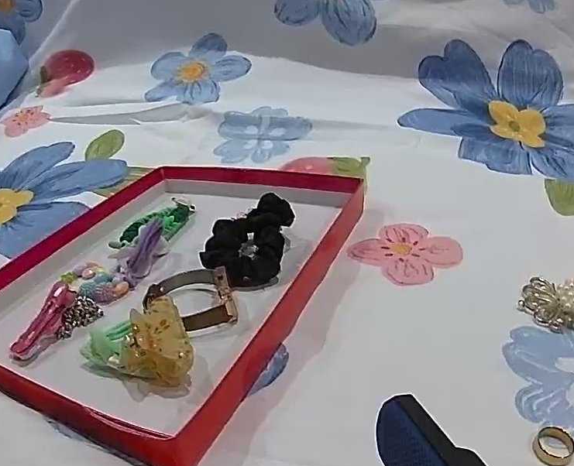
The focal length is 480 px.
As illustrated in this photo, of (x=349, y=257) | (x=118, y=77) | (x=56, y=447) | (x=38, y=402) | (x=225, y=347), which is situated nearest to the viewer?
(x=56, y=447)

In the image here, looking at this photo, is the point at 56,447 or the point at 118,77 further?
the point at 118,77

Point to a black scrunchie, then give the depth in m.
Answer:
[255,231], 0.338 m

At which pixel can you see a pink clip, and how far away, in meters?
[41,323], 0.268 meters

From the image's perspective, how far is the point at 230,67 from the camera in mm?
608

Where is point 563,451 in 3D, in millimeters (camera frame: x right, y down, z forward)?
(139, 98, 184)

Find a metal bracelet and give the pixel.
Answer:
(201, 304)

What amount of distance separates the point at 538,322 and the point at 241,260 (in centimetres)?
20.0

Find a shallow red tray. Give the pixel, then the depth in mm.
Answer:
(258, 354), 232 mm

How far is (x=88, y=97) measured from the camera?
63.6cm

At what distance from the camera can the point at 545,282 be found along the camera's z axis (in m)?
0.29

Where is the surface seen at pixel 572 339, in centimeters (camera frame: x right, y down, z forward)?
(17.8, 5.9, 24.9)

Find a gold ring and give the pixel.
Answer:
(555, 444)

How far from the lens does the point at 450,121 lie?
1.733 feet

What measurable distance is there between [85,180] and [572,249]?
1.526ft

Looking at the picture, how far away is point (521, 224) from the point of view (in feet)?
1.17

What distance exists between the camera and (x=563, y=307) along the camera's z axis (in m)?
0.27

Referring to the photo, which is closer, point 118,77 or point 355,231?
point 355,231

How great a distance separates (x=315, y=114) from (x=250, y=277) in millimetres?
298

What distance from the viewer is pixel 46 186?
46.8 centimetres

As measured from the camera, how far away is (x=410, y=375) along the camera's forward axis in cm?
23.7

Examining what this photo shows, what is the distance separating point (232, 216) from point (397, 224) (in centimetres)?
13.9
